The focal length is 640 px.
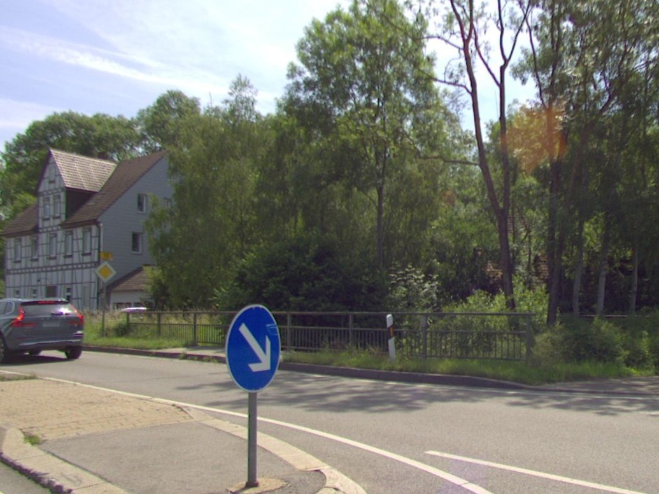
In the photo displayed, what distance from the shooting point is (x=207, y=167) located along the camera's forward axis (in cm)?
3422

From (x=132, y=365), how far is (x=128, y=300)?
3224 cm

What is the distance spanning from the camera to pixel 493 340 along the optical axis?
49.2ft

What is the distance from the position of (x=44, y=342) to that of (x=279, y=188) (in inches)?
734

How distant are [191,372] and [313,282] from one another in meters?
7.52

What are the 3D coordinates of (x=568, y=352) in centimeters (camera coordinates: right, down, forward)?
(540, 232, 1367)

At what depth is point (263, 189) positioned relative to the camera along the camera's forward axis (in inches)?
1312

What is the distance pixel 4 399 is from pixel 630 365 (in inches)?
450

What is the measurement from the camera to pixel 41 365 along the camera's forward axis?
679 inches

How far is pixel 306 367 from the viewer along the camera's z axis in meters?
13.6

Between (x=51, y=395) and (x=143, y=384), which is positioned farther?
(x=143, y=384)

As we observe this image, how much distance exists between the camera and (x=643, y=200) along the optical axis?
57.3 feet

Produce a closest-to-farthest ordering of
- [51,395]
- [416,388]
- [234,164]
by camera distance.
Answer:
[51,395] → [416,388] → [234,164]

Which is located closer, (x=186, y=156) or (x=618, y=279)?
(x=618, y=279)

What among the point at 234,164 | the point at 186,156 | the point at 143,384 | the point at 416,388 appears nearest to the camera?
the point at 416,388

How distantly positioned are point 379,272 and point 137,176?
3480 cm

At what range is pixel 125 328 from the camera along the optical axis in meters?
23.7

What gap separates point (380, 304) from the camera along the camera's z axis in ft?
73.7

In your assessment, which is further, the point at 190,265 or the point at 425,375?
the point at 190,265

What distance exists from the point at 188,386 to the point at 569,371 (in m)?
7.04

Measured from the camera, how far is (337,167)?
28.4 metres

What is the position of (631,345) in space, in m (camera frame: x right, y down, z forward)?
(6.73, 2.11, 13.30)

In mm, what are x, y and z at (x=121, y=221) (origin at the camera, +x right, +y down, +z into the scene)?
(-15548, -1748, 51665)
